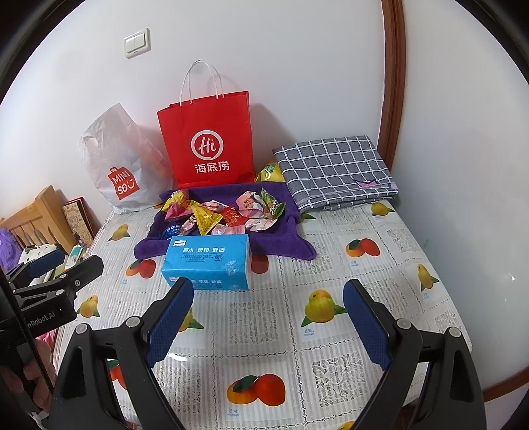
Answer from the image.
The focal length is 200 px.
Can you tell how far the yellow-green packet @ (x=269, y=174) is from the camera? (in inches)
21.9 in
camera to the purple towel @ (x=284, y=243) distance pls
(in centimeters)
39.1 cm
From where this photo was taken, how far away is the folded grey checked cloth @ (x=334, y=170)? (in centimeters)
55.6 cm
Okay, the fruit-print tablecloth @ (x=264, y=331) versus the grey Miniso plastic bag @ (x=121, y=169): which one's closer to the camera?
The fruit-print tablecloth
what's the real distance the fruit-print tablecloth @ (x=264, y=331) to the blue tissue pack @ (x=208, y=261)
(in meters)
0.146 m
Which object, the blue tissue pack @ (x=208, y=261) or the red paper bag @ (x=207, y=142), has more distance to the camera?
The red paper bag
